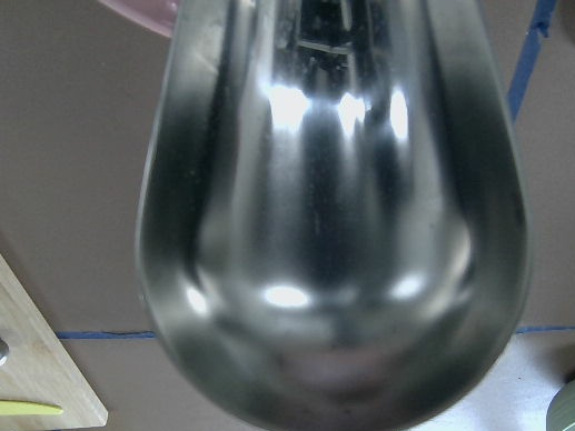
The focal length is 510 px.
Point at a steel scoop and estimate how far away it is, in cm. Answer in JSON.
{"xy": [298, 333], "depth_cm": 13.3}
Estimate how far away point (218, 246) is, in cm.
13.3
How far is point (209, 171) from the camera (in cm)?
13.5
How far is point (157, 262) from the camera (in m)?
0.135
